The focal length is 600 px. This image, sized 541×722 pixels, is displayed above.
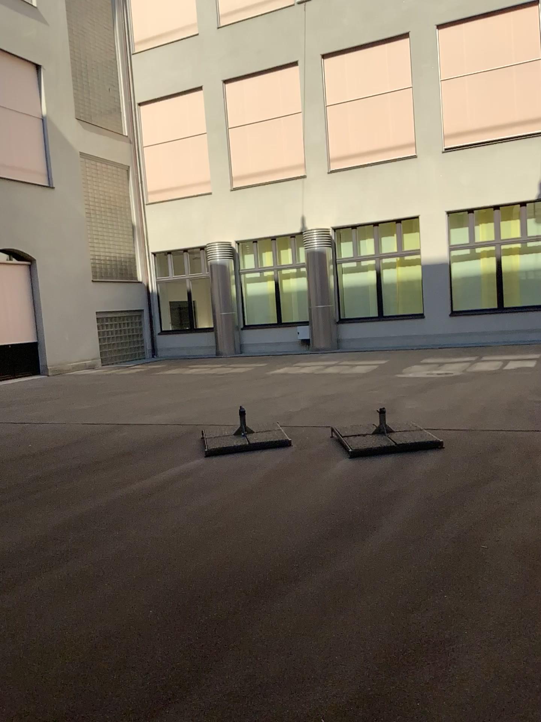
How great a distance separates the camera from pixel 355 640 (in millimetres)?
2598

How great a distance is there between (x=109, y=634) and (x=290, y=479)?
225cm

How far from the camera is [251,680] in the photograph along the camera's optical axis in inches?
94.4

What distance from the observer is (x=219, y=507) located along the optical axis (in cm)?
438

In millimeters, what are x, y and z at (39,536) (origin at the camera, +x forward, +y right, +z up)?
(4125, -1589, -1211)

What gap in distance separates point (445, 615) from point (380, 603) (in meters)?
0.31

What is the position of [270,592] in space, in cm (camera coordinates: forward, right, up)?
(309, -1, -120)

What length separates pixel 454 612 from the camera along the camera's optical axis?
274cm

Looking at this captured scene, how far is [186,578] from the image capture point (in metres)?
3.33

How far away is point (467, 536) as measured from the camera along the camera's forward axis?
3541mm

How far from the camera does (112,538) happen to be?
13.0 ft

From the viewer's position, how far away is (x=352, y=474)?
4.84 meters

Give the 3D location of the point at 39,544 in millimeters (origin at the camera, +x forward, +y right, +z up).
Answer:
(3982, -1534, -1224)

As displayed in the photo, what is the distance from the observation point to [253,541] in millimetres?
3750

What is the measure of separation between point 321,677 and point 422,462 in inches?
110
